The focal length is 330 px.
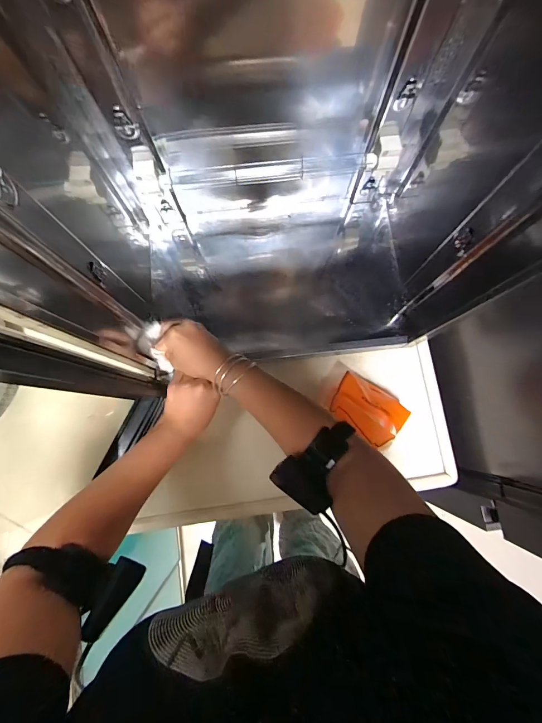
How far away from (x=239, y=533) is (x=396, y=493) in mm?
682

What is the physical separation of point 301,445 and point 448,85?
0.47 m

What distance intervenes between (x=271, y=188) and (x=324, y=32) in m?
0.51

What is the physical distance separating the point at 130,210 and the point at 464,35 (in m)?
0.48

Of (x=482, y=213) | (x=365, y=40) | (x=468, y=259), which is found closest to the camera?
(x=482, y=213)

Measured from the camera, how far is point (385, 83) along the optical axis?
0.38 metres

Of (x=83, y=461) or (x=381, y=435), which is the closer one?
(x=381, y=435)

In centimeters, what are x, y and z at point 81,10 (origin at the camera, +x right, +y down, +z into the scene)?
(-16.7, -30.8, 28.9)

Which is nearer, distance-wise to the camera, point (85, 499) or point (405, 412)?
point (85, 499)

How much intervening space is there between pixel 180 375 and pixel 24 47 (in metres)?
0.36

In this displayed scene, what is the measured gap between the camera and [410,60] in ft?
1.16

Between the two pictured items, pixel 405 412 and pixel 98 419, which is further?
pixel 98 419

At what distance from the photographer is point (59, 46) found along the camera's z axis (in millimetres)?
308

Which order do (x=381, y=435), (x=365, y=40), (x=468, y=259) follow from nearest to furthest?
(x=468, y=259), (x=381, y=435), (x=365, y=40)

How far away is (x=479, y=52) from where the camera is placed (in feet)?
1.14

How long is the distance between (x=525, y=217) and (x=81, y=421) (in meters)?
0.67

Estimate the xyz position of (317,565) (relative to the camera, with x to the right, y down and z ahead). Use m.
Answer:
(0.040, 0.178, 0.288)

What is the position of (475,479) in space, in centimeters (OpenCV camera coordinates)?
(31.3, 18.1, 50.4)

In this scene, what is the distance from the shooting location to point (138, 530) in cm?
46.9

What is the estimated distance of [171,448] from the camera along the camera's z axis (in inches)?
16.66

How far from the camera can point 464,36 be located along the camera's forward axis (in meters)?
0.34

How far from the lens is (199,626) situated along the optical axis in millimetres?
261

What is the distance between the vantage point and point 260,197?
1.985ft
